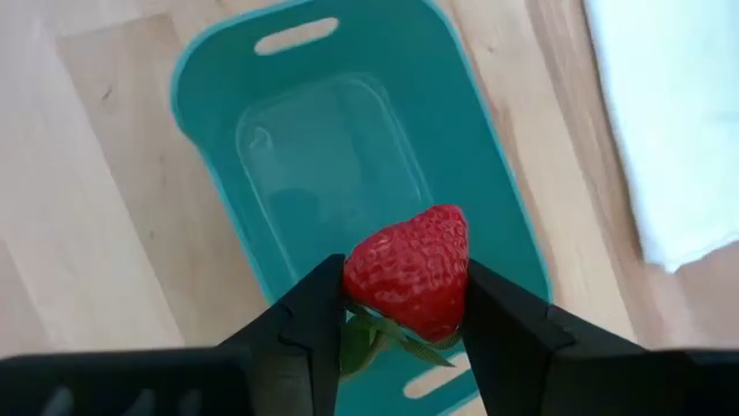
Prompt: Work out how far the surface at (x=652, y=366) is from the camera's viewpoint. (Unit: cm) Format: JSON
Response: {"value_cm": 4.0}

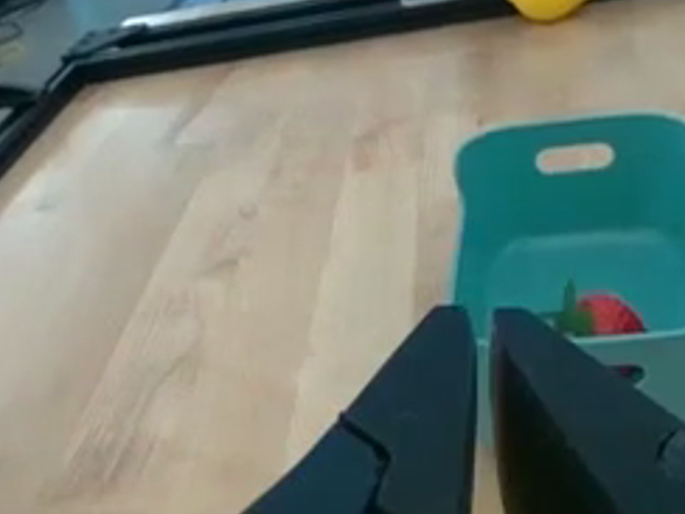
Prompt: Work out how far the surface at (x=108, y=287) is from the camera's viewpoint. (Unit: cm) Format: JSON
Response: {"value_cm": 48.6}

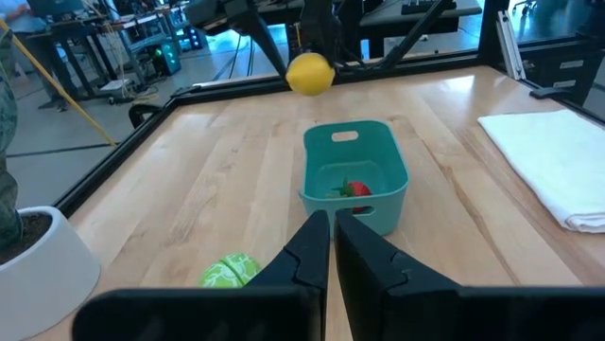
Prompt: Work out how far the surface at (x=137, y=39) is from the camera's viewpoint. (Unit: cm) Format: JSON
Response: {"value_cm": 430.8}

